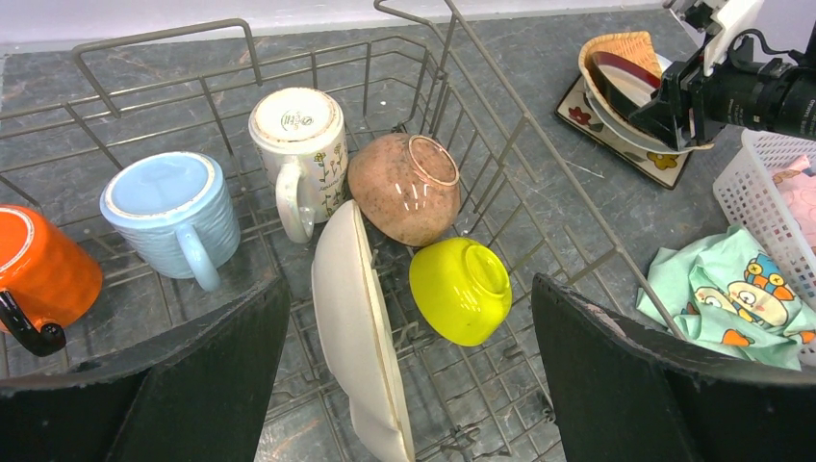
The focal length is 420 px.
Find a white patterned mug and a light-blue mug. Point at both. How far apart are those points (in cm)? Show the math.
White patterned mug: pixel (295, 117), depth ≈ 38.4 cm
Light-blue mug: pixel (165, 202), depth ≈ 35.5 cm
Difference across the image ≈ 13.1 cm
Depth difference = 38.4 − 35.5 = 2.9 cm
Total distance = √(difference across the image² + depth difference²) = √(13.1² + 2.9²) = 13.4 cm
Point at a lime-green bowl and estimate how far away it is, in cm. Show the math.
Location: (457, 273)
Edges: (422, 249), (498, 325)
Apparent size = √((498 − 422)² + (325 − 249)²) = 107 px
Real size ≈ 10.1 cm
Depth = focal length × real size ÷ apparent size = 420 × 10.1 ÷ 107 = 39.6 cm
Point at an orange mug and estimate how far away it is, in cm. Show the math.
Location: (49, 271)
Edges: (51, 223), (51, 353)
Apparent size = 353 − 223 = 130 px
Real size ≈ 10.6 cm
Depth = focal length × real size ÷ apparent size = 420 × 10.6 ÷ 130 = 34.2 cm
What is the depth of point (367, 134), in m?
0.571
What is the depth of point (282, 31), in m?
0.624
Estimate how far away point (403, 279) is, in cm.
49.8
